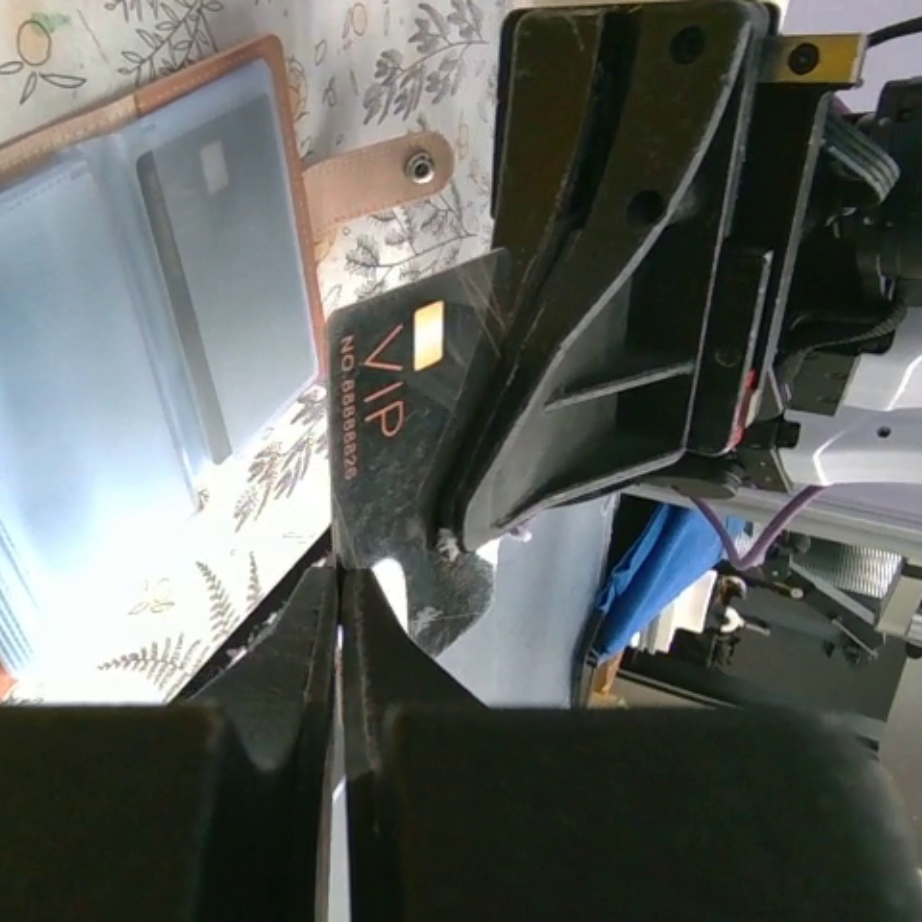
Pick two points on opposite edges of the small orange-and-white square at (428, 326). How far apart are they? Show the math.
True span ≈ 1.1 cm
Endpoints: (428, 304), (428, 365)
Span in pixels = 365 - 304 = 61 px
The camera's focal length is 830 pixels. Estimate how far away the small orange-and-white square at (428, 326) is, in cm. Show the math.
Depth = focal length * true span / span in pixels = 830 * 1.1 / 61 = 15.0 cm
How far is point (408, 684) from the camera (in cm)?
9.0
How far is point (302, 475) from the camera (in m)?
0.293
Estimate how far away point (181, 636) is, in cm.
24.9
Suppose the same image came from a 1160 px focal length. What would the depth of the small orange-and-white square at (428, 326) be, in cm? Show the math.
Depth = focal length * true span / span in pixels = 1160 * 1.1 / 61 = 20.9 cm
